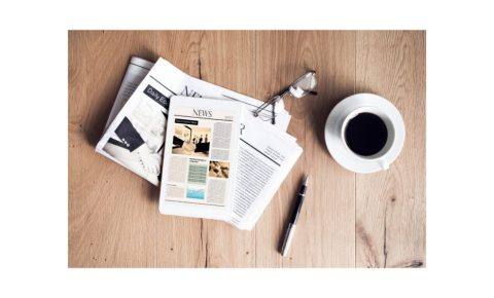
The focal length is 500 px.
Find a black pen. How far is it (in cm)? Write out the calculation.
Pixel: (294, 218)
Opposite edges: (283, 256), (307, 176)
Size in pixels = sqrt((307 - 283)^2 + (256 - 176)^2) = 84 px
Actual size ≈ 14.5 cm
Distance from the camera = focal length * actual size / size in pixels = 500 * 14.5 / 84 = 86.3 cm
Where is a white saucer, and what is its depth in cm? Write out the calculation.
Pixel: (337, 135)
Opposite edges: (332, 157), (393, 105)
Size in pixels = sqrt((393 - 332)^2 + (157 - 105)^2) = 80 px
Actual size ≈ 13.5 cm
Distance from the camera = focal length * actual size / size in pixels = 500 * 13.5 / 80 = 84.4 cm
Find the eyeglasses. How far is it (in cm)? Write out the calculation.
Pixel: (292, 90)
Opposite edges: (255, 116), (315, 76)
Size in pixels = sqrt((315 - 255)^2 + (116 - 76)^2) = 72 px
Actual size ≈ 12.4 cm
Distance from the camera = focal length * actual size / size in pixels = 500 * 12.4 / 72 = 86.1 cm
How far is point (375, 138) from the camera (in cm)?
81.2
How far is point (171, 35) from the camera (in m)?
0.89
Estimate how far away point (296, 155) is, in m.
0.87
